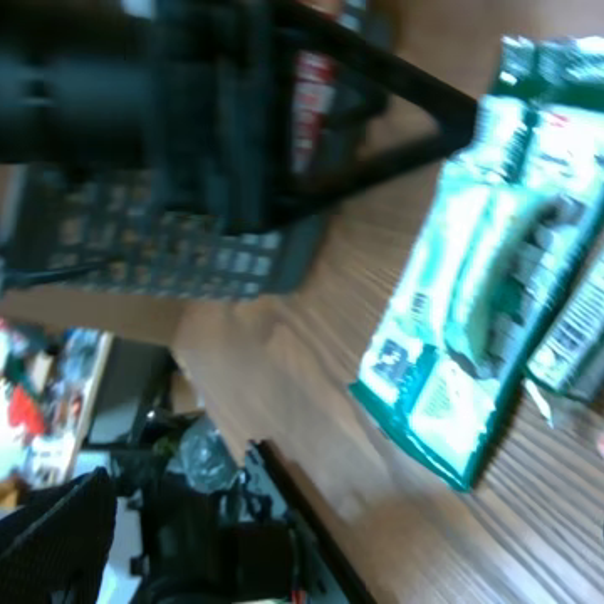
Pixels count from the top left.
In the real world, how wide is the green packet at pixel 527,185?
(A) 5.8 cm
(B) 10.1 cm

B

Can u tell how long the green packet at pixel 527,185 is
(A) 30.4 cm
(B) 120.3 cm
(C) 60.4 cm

A

